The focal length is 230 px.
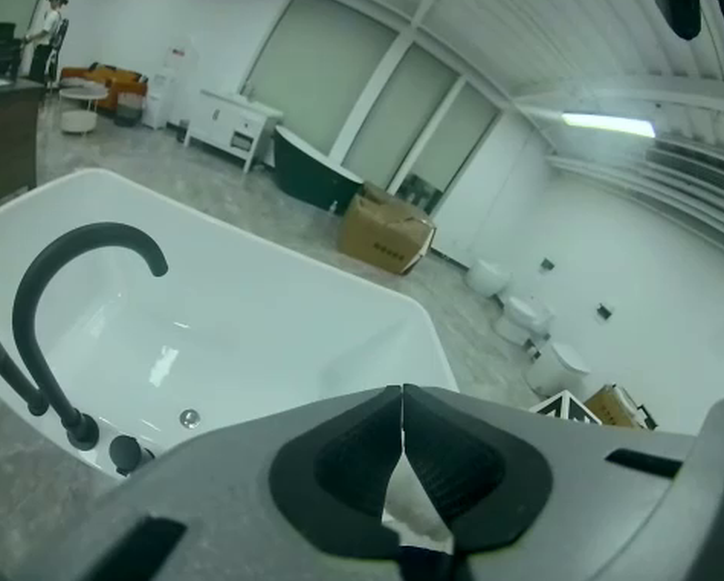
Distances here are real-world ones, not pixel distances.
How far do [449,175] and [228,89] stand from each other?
3531mm

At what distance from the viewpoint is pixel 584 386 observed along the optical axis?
1.82m

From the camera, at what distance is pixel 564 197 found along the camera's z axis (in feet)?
8.72

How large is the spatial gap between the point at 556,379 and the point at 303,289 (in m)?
2.47

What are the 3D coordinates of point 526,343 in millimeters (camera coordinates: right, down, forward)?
(2172, 750, 2612)

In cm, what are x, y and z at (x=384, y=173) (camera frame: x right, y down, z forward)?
(30.6, -177.2, 322.8)

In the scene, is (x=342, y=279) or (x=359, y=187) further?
(x=359, y=187)

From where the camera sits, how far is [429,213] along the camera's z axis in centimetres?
351.8

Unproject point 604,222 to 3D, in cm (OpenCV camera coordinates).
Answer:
(318.5, -86.5, 200.2)

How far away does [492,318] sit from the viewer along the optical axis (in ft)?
9.17

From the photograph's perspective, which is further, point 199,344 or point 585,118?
point 585,118

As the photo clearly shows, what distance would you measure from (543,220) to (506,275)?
118.1 centimetres

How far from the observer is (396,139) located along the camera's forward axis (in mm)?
2949

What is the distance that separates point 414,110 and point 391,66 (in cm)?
70.7

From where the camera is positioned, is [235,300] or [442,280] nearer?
[235,300]

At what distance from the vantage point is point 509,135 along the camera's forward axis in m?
2.69

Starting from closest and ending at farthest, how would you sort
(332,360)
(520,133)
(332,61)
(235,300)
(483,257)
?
(235,300)
(332,360)
(332,61)
(520,133)
(483,257)

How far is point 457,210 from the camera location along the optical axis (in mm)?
3382

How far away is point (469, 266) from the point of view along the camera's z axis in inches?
151.54

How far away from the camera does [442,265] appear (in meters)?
3.45

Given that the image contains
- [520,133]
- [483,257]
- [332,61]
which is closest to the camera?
[332,61]

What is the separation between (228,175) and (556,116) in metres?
4.28

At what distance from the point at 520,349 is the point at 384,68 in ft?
13.65
